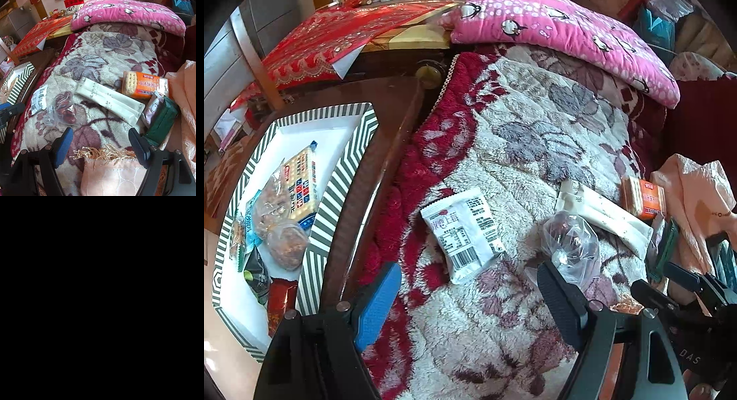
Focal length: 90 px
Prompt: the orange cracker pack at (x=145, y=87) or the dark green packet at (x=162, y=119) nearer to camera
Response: dark green packet

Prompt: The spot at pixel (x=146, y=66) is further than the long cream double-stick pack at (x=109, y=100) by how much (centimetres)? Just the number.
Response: 7.4

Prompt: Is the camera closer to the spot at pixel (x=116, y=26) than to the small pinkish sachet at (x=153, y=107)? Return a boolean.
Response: false

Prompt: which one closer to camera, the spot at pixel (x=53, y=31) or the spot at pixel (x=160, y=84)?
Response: spot at pixel (x=160, y=84)

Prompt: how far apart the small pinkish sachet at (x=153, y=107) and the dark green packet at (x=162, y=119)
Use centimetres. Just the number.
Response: 2.9

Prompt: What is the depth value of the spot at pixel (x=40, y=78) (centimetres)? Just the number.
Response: 29.2

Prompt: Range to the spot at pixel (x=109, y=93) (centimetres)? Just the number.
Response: 17.7

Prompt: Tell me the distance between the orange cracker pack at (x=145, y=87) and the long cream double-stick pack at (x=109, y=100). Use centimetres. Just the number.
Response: 7.9

